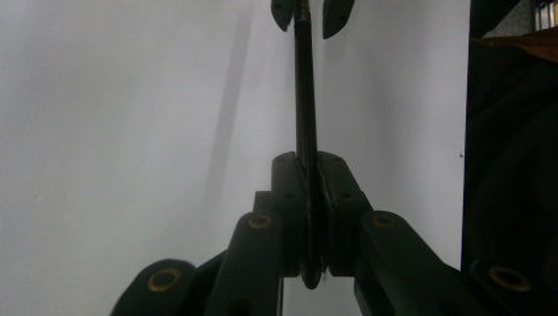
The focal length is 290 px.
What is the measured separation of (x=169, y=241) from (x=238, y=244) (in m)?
0.092

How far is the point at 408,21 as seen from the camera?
190 millimetres

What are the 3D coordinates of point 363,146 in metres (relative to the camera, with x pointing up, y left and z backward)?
(0.007, -0.049, -0.166)

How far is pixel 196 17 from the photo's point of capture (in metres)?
0.170

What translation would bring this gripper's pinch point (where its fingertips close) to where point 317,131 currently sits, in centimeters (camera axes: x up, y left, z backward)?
(2.3, -1.2, -5.1)

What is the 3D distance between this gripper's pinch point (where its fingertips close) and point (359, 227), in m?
0.043

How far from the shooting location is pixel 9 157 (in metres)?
0.139

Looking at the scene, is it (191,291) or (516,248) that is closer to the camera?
(191,291)

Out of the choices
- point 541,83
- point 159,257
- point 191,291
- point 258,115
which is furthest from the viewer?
point 541,83

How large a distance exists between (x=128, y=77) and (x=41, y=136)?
52 mm

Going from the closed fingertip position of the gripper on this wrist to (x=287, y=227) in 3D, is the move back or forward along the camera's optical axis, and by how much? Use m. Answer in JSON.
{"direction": "back", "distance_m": 0.035}

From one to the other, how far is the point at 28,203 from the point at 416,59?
231 millimetres

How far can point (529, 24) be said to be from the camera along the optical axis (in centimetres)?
104.8

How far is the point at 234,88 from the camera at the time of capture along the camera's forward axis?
16.3cm

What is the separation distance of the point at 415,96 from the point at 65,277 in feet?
0.694

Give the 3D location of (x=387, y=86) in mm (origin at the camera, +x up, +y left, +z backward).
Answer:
(45, -67, -177)

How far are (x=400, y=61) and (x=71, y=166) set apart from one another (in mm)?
198

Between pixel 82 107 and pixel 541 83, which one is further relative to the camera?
pixel 541 83

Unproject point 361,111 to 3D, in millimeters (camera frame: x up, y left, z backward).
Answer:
(28, -49, -171)

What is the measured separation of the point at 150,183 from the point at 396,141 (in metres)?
0.139

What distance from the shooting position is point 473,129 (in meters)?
0.241

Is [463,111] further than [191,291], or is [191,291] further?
[463,111]

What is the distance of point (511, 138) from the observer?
0.230 m

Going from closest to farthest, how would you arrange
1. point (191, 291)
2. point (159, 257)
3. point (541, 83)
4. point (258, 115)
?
point (191, 291)
point (159, 257)
point (258, 115)
point (541, 83)

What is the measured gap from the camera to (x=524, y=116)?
0.232 m

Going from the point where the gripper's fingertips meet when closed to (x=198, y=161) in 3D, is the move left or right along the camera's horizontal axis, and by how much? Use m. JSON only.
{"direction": "left", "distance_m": 0.053}

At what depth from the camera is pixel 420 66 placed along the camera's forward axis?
0.602ft
